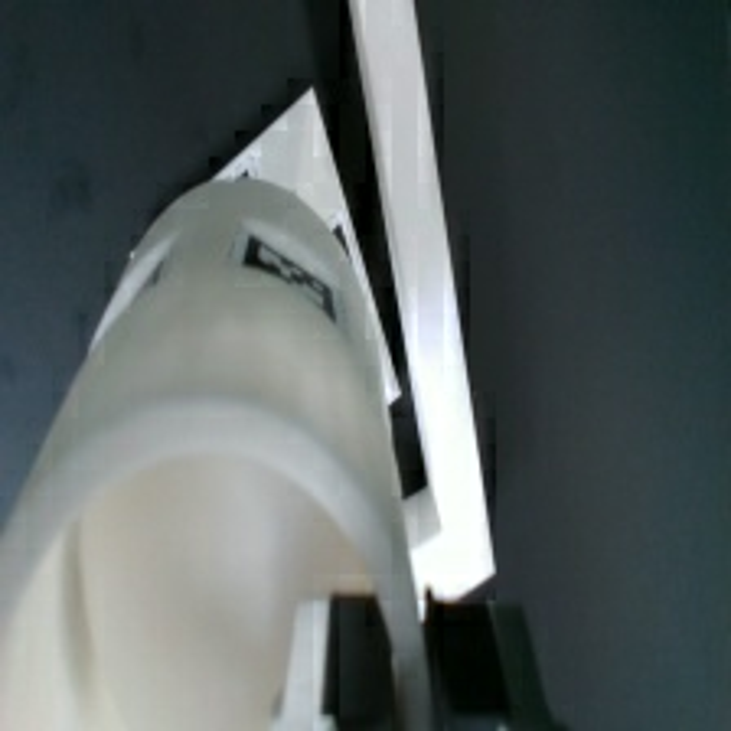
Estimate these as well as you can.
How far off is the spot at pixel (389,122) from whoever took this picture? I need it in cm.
Approximately 19.9 cm.
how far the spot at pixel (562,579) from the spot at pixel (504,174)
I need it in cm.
Roughly 12.3 cm in a straight line.
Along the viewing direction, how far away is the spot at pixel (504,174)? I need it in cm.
23.8 cm or so.
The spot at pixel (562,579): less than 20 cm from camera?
No
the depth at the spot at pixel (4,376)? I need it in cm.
It's 22.2 cm away.
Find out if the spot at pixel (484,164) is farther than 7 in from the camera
Yes
